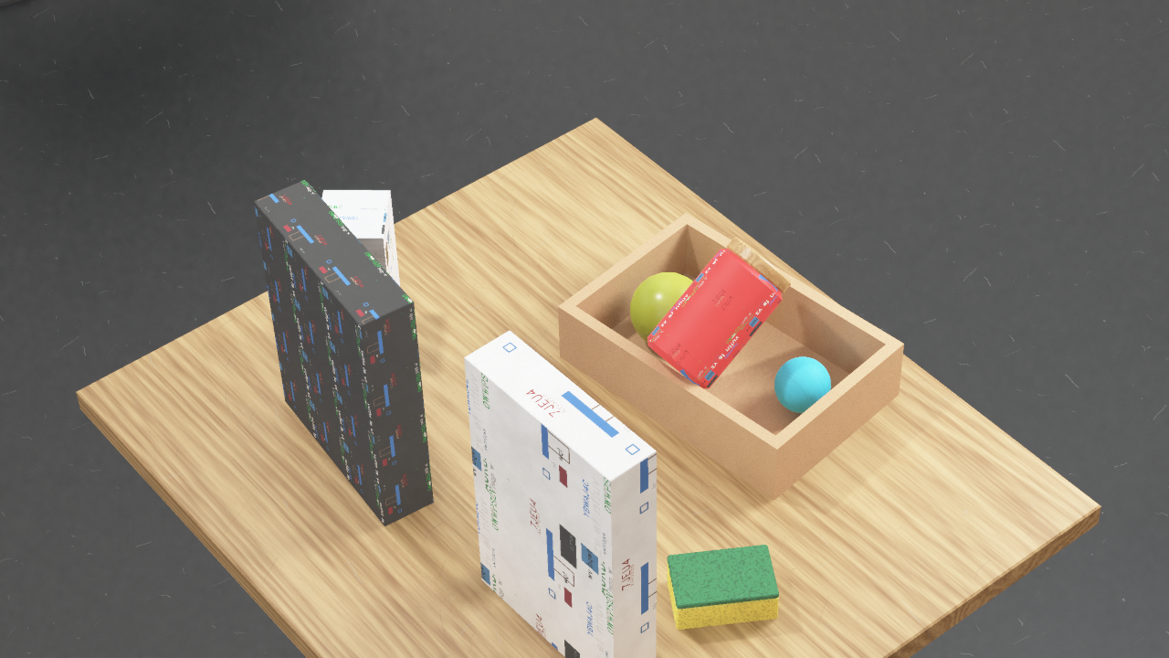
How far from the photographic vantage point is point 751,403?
245.2 centimetres

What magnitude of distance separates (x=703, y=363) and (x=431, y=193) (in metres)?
1.43

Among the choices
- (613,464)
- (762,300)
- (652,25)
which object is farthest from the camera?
(652,25)

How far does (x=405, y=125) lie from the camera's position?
3846mm

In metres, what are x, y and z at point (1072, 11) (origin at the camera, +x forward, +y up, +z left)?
(4.029, 0.544, -0.836)

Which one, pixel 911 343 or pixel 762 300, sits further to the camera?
pixel 911 343

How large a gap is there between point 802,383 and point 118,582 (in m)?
1.18

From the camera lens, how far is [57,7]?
13.442 ft

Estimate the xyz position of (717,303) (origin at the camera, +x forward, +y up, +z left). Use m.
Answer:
(2.357, 0.025, -0.133)

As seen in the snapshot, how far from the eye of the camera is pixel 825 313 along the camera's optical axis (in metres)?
2.45

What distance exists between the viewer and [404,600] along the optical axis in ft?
7.47

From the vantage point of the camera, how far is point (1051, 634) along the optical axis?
307.0cm

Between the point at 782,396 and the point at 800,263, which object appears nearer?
the point at 782,396

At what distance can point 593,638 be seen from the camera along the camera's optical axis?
215.1 cm

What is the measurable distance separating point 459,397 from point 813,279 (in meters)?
1.20

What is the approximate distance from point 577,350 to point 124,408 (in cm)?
48.0

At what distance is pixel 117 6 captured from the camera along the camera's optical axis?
4095 millimetres
